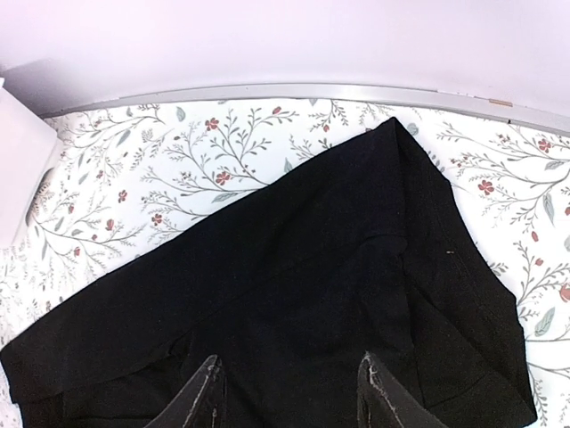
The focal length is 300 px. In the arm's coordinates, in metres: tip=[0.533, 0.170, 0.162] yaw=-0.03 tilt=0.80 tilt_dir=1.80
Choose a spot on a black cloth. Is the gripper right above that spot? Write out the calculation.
Black cloth: at (349, 259)
Spot straight below the gripper: (338, 334)
Error right in the picture ≈ 0.012 m
Error up in the picture ≈ 0.061 m
Picture right, in the arm's axes = (cos(yaw), sin(yaw)) = (cos(-0.03), sin(-0.03)) = (1.000, -0.030)
Picture up, in the arm's axes = (-sin(yaw), cos(yaw)) = (0.030, 1.000)
Move = error right × picture right + error up × picture up = 0.012 × (1.000, -0.030) + 0.061 × (0.030, 1.000) = (0.014, 0.061) m
Target = tip + move = (0.533, 0.170) + (0.014, 0.061) = (0.547, 0.231) m
Length of the move = √(0.014² + 0.061²) = 0.063 m
Lined up (within 0.02 m)? 0.063 ≥ 0.02, so no
